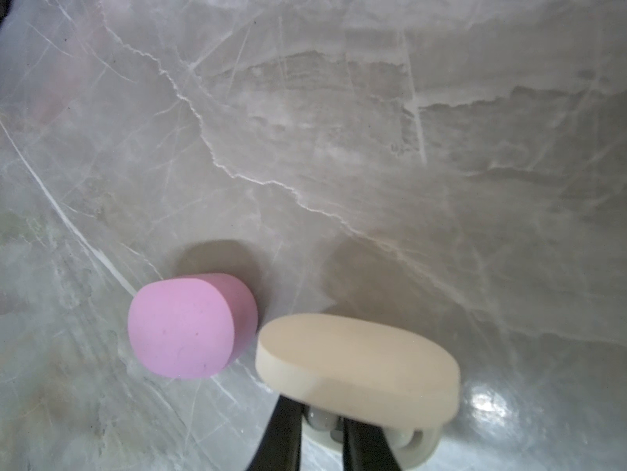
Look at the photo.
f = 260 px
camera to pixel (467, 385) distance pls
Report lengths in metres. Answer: 0.101 m, roughly.
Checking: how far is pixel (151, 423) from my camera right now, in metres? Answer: About 0.155 m.
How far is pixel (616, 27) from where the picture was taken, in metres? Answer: Looks like 0.084 m.
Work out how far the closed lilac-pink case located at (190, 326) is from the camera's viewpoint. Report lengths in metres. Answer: 0.111 m.
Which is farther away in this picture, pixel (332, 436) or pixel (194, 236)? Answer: I'd go with pixel (194, 236).
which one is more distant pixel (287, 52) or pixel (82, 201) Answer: Pixel (82, 201).
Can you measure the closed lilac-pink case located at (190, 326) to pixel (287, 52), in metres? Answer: 0.122 m
